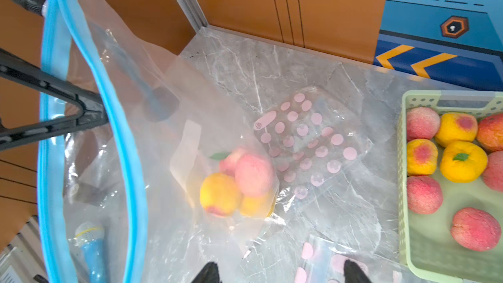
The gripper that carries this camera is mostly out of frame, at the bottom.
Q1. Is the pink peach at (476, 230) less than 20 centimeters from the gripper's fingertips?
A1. No.

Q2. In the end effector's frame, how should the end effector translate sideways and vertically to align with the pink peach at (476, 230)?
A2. Right: 28.7 centimeters, then down: 16.1 centimeters.

